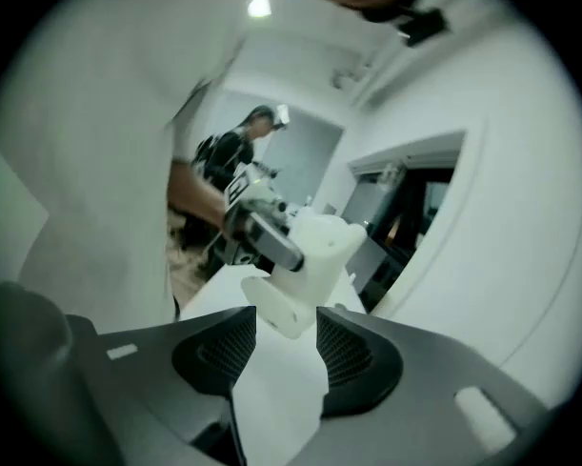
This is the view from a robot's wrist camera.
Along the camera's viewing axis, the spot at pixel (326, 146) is 79.7 in out.
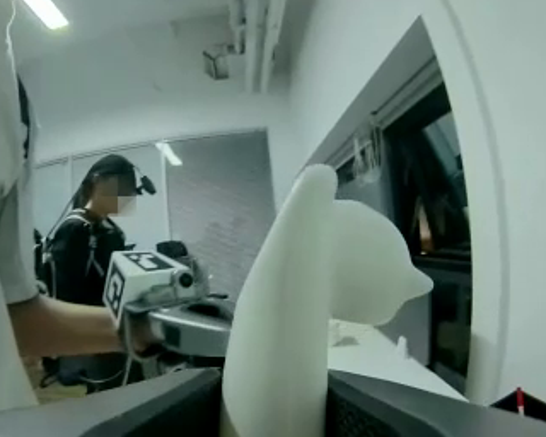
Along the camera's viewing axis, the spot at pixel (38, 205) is 84.9 in out.
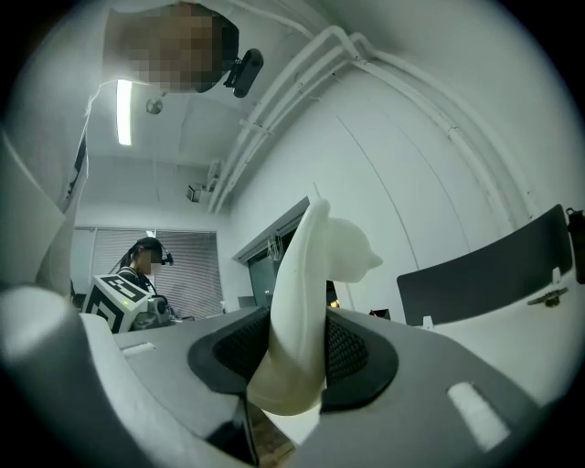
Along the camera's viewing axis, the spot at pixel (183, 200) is 79.0 in out.
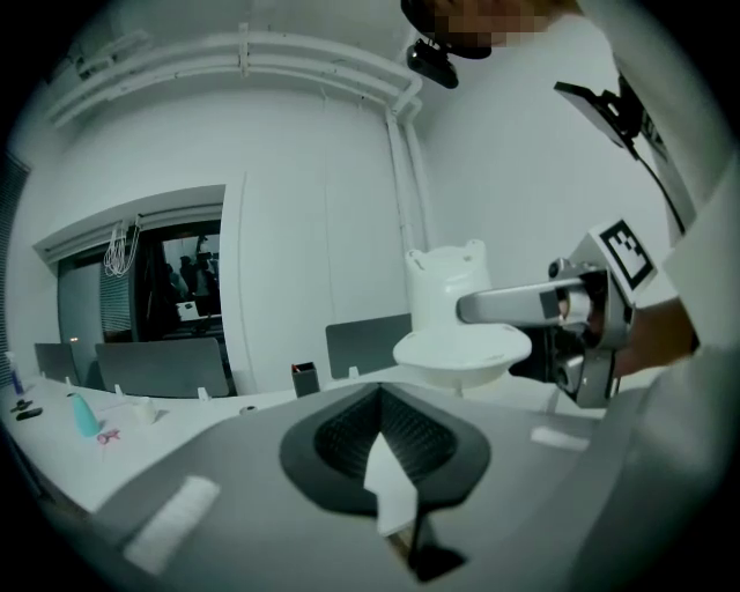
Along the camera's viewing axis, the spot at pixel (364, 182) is 40.7 in out.
